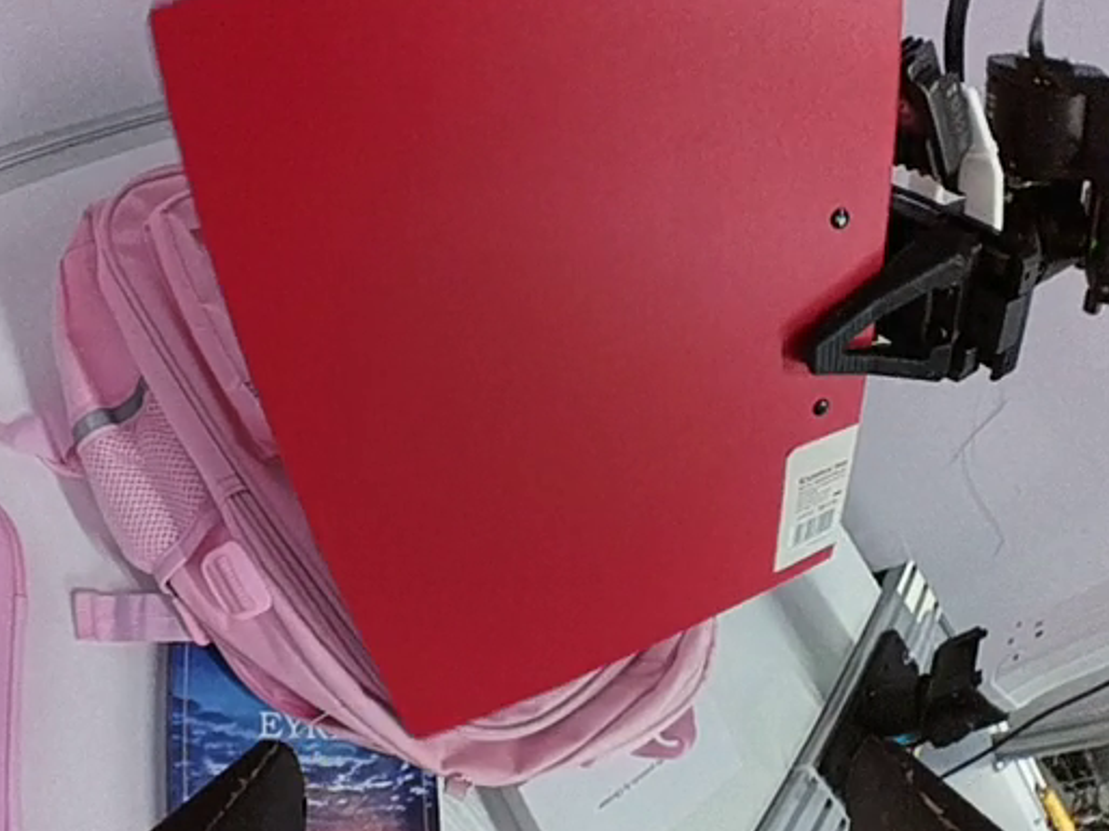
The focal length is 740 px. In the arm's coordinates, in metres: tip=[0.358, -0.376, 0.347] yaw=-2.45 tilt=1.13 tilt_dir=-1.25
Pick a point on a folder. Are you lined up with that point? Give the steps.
Folder: at (540, 294)
Going straight down, the gripper lands at: (200, 772)
Offset right in the picture ≈ 0.029 m
Offset up in the picture ≈ 0.143 m
Picture right, in the arm's axes = (cos(yaw), sin(yaw)) = (cos(-2.45), sin(-2.45)) = (-0.770, -0.638)
Picture up, in the arm's axes = (-sin(yaw), cos(yaw)) = (0.638, -0.770)
Move = offset right * picture right + offset up * picture up = 0.029 * (-0.770, -0.638) + 0.143 * (0.638, -0.770) = (0.069, -0.129) m
New position = tip + move = (0.358, -0.376) + (0.069, -0.129) = (0.427, -0.505) m
Distance to move = sqrt(0.069^2 + (-0.129)^2) = 0.146 m
Lined up (within 0.02 m)? 0.146 >= 0.02, so no
